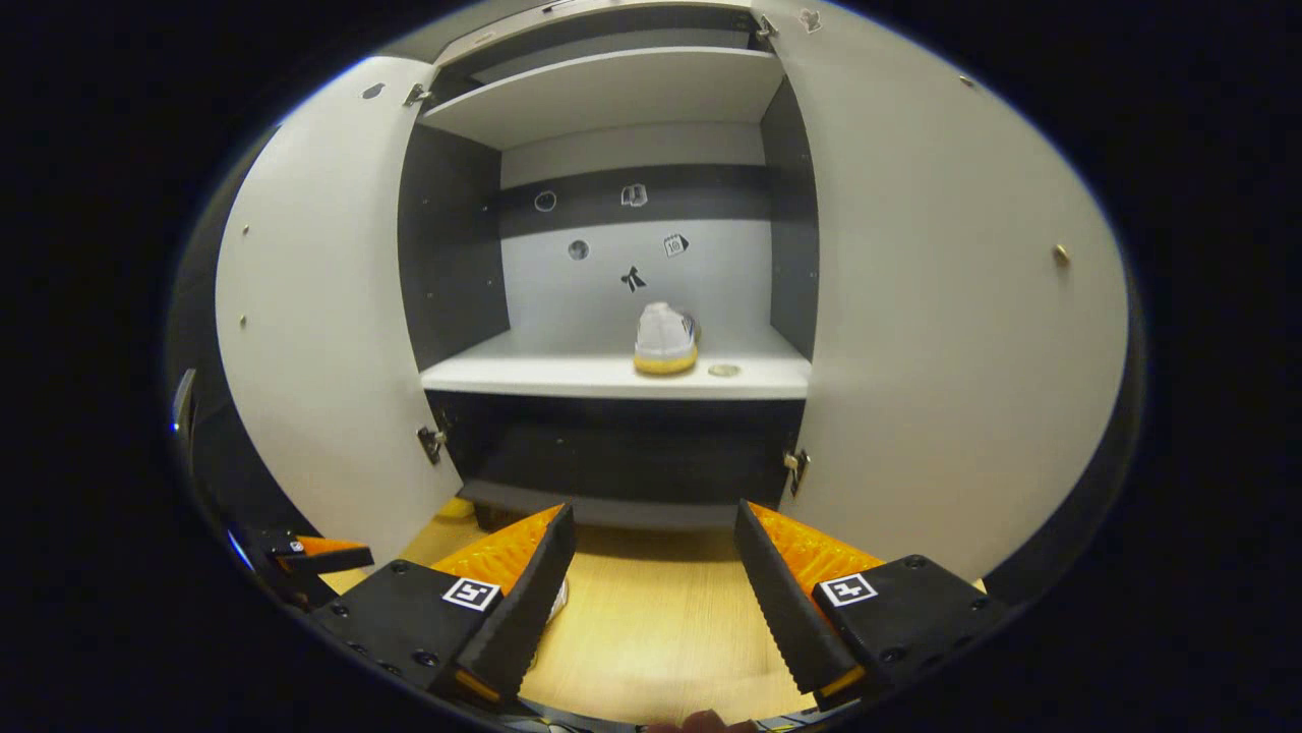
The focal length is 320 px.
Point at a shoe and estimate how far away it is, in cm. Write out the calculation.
Location: (664, 340)
Edge pixels: (637, 339), (698, 339)
Size in pixels = 698 - 637 = 61 px
Physical size ≈ 5.7 cm
Distance = focal length × physical size / size in pixels = 320 × 5.7 / 61 = 29.9 cm
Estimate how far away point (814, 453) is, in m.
0.27
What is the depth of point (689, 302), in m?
0.54
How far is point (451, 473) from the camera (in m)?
0.38
